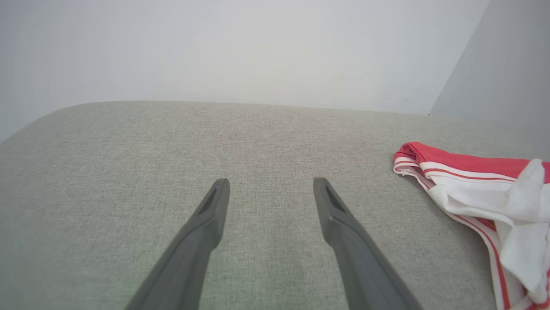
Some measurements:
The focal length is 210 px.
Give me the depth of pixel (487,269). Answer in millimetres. It's 156 mm away.
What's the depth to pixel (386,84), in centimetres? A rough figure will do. Around 60 cm.
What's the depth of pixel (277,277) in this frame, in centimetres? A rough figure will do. Approximately 14 cm.
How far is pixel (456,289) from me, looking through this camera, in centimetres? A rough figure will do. The camera is 14 cm from pixel (456,289).
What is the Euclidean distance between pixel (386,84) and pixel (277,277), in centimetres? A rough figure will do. approx 62 cm
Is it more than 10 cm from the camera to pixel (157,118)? Yes
